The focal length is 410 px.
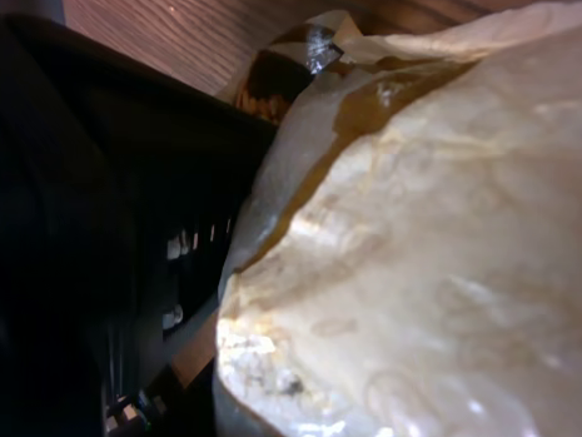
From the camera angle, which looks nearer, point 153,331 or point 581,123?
point 581,123

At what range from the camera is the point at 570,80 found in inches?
2.25

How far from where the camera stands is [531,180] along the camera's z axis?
0.188 ft

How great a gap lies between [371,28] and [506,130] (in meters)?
0.059

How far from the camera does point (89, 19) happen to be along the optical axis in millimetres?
282

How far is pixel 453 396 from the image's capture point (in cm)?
5.5

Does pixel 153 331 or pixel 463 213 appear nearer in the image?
pixel 463 213

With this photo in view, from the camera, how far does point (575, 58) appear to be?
0.192 feet

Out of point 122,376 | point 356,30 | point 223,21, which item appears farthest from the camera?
point 223,21

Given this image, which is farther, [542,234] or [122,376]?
[122,376]

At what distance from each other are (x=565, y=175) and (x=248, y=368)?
0.196 feet

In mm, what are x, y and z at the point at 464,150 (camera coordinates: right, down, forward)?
(28, -11, 64)

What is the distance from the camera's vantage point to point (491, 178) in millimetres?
60

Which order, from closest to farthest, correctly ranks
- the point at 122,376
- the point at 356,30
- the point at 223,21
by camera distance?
the point at 122,376 → the point at 356,30 → the point at 223,21

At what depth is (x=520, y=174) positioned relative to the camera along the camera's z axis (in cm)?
5.8

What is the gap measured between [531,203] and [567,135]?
0.037 ft

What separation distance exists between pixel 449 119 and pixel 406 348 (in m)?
0.038

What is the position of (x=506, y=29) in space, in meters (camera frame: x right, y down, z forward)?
(0.041, -0.036, 0.073)

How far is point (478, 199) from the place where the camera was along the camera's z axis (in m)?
0.061

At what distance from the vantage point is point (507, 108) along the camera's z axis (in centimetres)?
6.1

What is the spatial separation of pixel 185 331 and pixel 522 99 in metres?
0.084

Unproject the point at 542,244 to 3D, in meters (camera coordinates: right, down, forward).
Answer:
(0.036, 0.004, 0.055)
